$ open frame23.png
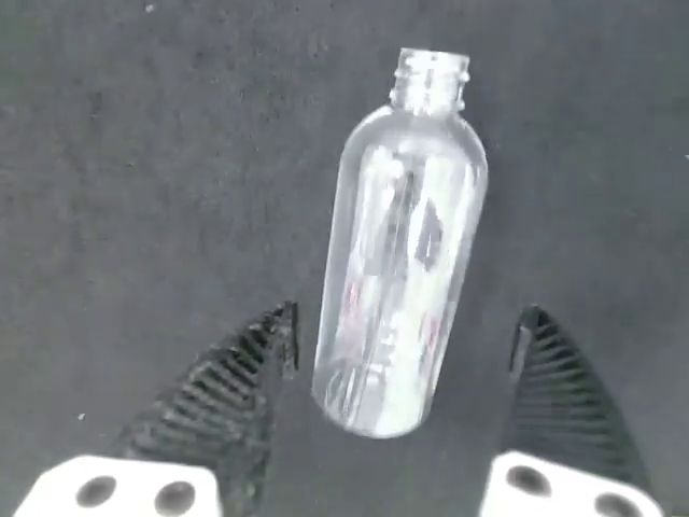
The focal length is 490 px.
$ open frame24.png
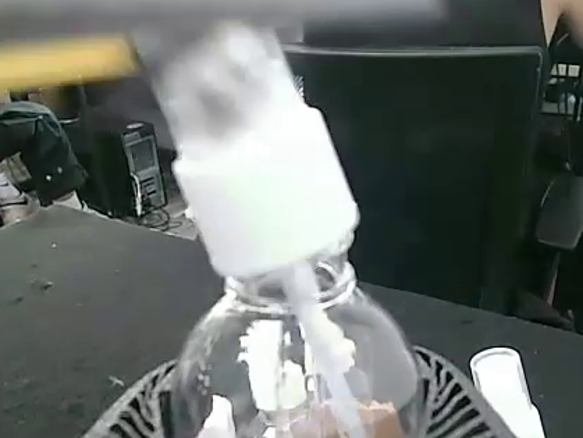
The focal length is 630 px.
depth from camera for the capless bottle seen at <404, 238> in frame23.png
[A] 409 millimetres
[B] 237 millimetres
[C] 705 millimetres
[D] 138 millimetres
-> D
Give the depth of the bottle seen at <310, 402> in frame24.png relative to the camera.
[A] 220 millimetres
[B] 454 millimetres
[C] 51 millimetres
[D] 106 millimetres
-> D
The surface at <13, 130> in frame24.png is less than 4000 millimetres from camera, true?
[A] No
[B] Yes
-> B
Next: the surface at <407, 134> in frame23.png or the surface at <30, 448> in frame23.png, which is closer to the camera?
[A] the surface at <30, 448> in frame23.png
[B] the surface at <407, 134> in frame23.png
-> B
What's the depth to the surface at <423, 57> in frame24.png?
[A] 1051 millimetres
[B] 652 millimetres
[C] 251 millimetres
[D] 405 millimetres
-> B
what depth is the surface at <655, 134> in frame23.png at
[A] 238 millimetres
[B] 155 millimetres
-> B
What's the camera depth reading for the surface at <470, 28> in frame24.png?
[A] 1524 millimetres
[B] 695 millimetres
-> B
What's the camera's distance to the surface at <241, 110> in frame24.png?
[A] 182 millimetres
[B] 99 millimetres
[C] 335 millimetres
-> B
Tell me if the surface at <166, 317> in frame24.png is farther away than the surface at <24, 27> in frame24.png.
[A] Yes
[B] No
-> A
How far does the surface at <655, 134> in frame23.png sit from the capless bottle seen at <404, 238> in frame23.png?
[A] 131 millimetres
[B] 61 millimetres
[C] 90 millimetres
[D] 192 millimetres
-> C
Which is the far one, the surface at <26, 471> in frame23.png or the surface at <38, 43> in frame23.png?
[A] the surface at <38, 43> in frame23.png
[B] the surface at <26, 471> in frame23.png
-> B
